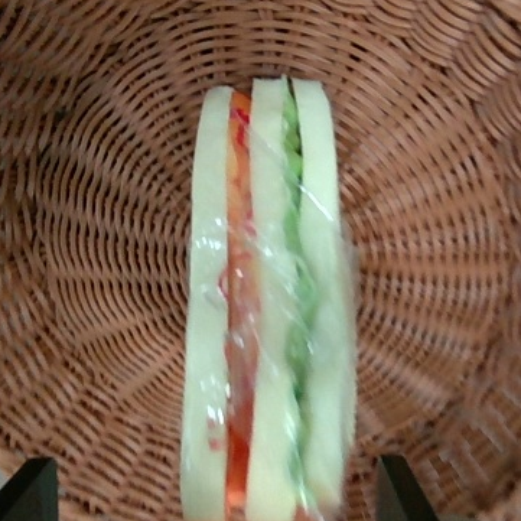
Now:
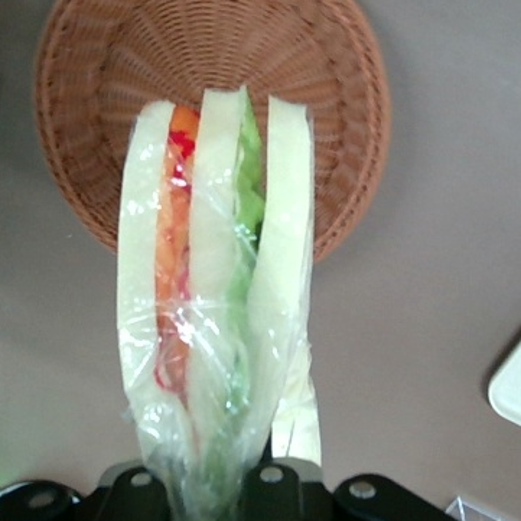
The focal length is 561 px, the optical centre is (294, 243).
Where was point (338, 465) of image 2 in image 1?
out of view
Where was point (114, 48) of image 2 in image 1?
[91, 83]
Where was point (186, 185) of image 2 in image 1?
moved
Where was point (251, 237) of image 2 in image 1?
moved
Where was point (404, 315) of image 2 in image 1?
out of view
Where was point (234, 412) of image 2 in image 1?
moved
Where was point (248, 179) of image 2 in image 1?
moved
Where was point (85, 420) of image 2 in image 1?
out of view
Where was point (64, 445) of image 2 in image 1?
out of view
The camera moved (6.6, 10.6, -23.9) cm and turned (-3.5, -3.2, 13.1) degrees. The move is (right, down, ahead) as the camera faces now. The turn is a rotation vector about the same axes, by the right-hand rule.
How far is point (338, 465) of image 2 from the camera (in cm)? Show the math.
Match in image 1: out of view, so can't triangulate
Depth by eye ≈ 62.6 cm
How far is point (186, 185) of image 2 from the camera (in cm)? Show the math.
Match in image 1: it moved, so can't triangulate
Depth by eye ≈ 12.9 cm
